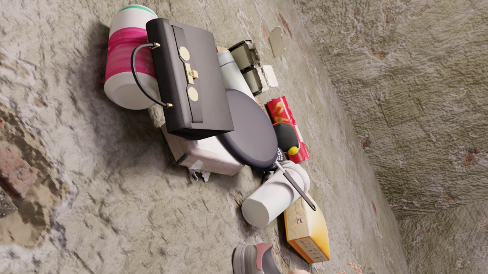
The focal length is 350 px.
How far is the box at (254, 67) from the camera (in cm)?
90.5
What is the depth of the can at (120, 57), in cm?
57.1
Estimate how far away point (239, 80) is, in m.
1.012
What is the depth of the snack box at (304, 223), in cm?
97.3
